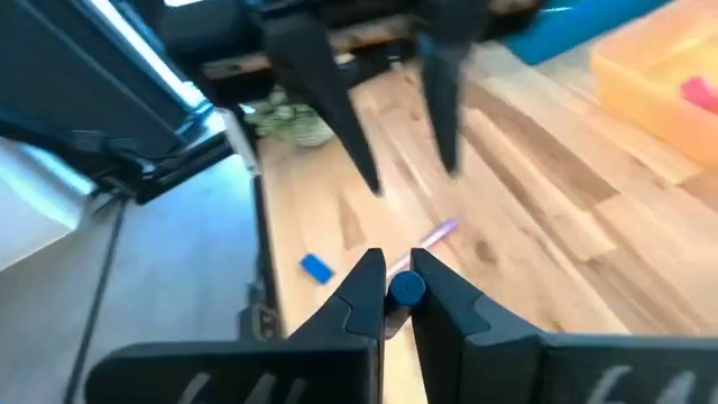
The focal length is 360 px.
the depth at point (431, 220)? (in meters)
0.448 meters
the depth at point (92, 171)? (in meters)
0.694 meters
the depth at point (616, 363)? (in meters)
0.035 meters
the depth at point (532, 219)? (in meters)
0.397 meters
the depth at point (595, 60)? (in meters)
0.424 meters
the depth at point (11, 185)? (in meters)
2.371 meters
